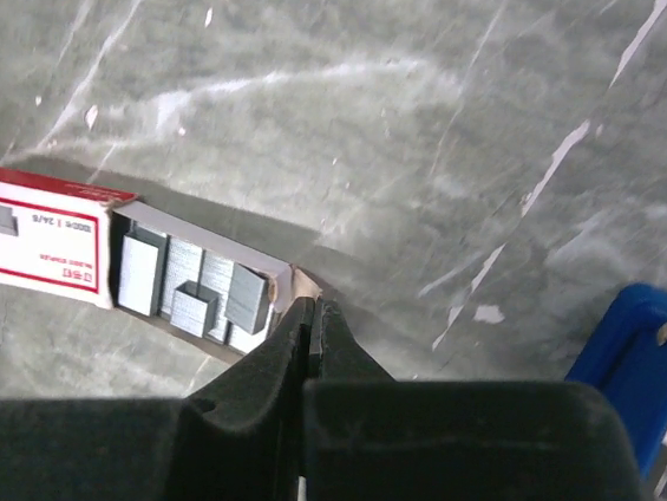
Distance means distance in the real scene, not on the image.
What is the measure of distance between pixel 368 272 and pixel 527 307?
0.051 m

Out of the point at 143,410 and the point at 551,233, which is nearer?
the point at 143,410

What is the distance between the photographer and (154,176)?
0.171 metres

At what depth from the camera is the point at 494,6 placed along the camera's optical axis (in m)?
0.137

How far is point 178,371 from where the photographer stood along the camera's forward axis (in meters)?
0.193

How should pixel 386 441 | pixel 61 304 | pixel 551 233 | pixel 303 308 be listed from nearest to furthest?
pixel 386 441 → pixel 303 308 → pixel 551 233 → pixel 61 304

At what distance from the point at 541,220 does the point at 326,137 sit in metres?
0.069

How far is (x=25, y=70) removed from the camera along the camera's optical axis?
16.9 cm

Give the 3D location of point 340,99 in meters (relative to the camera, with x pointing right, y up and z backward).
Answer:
(0.002, 0.045, -0.153)

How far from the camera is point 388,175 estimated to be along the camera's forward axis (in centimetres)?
15.7

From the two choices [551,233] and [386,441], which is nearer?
[386,441]

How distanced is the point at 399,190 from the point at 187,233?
0.070 meters

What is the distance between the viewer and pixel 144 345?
0.631 ft

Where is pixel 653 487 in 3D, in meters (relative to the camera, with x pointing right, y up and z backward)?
(0.079, -0.058, -0.125)

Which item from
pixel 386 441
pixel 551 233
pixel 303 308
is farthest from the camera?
pixel 551 233

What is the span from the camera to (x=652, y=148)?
0.140 metres

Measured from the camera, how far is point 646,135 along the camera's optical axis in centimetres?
14.0

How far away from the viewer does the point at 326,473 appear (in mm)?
31

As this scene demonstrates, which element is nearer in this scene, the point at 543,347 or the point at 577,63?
the point at 577,63

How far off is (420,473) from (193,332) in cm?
15.2

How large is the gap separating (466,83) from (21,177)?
146 millimetres

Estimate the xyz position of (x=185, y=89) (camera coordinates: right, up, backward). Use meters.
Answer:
(-0.046, 0.051, -0.160)

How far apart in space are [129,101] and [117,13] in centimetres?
2.6
